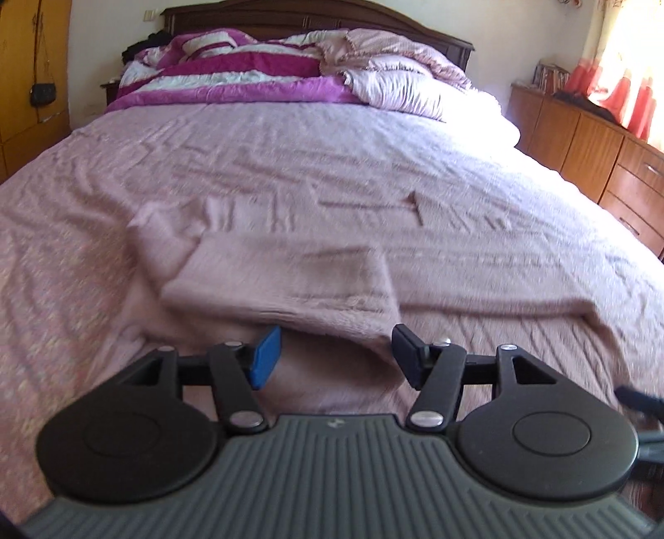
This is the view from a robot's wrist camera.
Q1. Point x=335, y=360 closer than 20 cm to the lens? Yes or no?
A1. yes

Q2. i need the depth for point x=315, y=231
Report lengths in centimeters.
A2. Close to 30.6 cm.

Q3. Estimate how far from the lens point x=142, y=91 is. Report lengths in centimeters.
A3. Its depth is about 94.7 cm.

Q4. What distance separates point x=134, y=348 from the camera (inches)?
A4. It's about 6.2 in away.

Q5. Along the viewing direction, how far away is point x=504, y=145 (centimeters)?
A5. About 112.1 cm.

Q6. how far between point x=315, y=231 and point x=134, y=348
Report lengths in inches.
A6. Just about 7.9 in.

